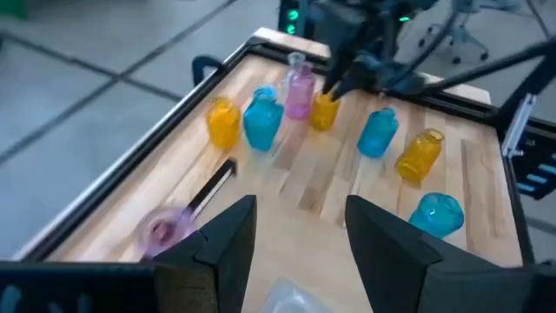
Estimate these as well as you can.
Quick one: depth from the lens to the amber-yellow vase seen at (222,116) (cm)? 54.5 cm
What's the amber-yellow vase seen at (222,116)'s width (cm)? 6.1 cm
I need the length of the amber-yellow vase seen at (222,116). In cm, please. 11.0 cm
